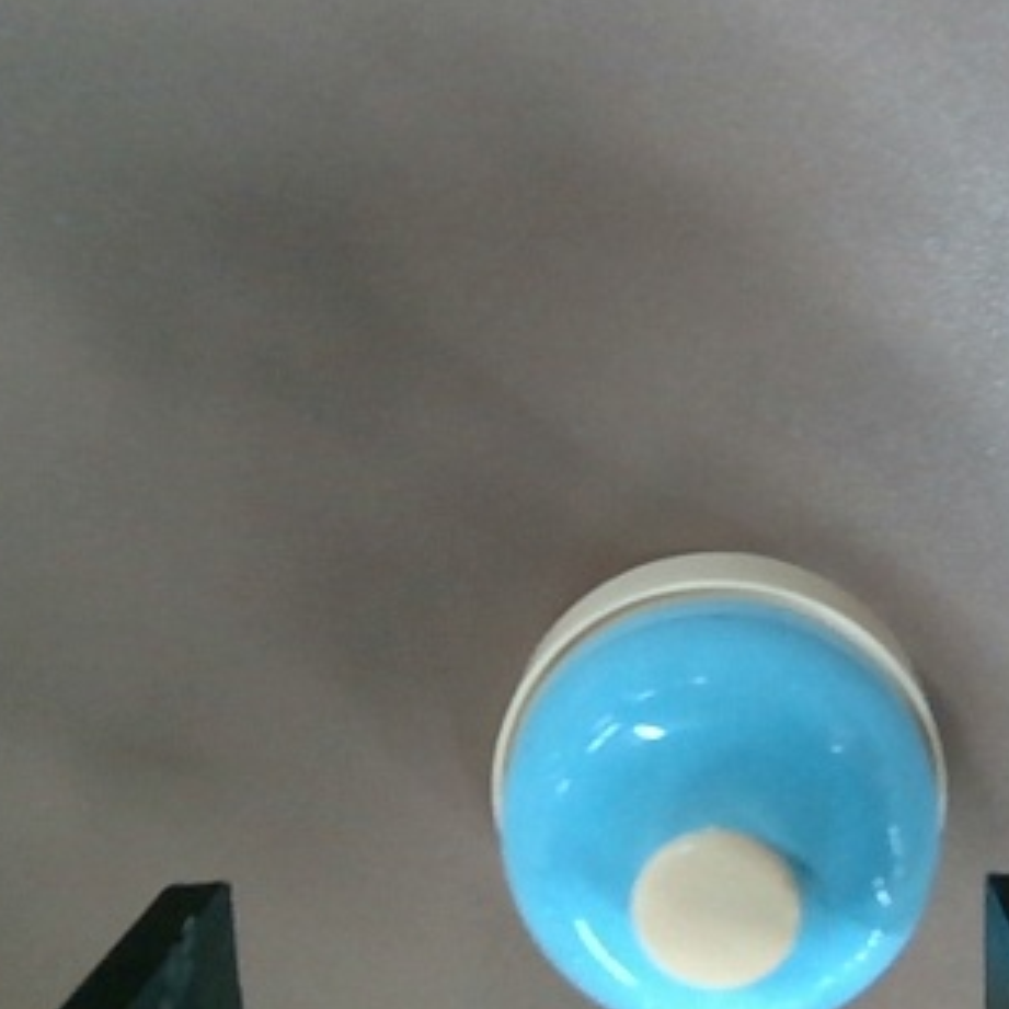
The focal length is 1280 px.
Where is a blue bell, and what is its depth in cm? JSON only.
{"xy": [721, 833], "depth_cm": 14.7}
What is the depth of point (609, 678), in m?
0.159
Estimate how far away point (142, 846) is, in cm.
19.3
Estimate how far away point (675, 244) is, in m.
0.174
